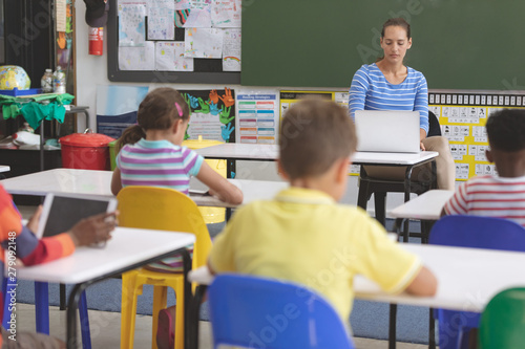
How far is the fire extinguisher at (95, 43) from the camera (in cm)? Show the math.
Edges: (96, 27), (96, 55)
Physical size ≈ 23.4 cm
Size in pixels = 55 − 27 = 28 px
Focal length ≈ 710 px
Distance from the camera = focal length × physical size ÷ size in pixels = 710 × 23.4 ÷ 28 = 593.4 cm
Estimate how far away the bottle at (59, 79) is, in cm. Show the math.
Edges: (58, 65), (59, 93)
Physical size ≈ 23.1 cm
Size in pixels = √((59 − 58)² + (93 − 65)²) = 28 px
Distance from the camera = focal length × physical size ÷ size in pixels = 710 × 23.1 ÷ 28 = 585.8 cm
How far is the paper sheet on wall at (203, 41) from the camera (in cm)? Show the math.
Edges: (184, 43), (222, 43)
Physical size ≈ 30.5 cm
Size in pixels = 222 − 184 = 38 px
Distance from the camera = focal length × physical size ÷ size in pixels = 710 × 30.5 ÷ 38 = 569.9 cm
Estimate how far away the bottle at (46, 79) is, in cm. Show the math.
Edges: (46, 68), (46, 92)
Physical size ≈ 19.5 cm
Size in pixels = 92 − 68 = 24 px
Distance from the camera = focal length × physical size ÷ size in pixels = 710 × 19.5 ÷ 24 = 576.9 cm
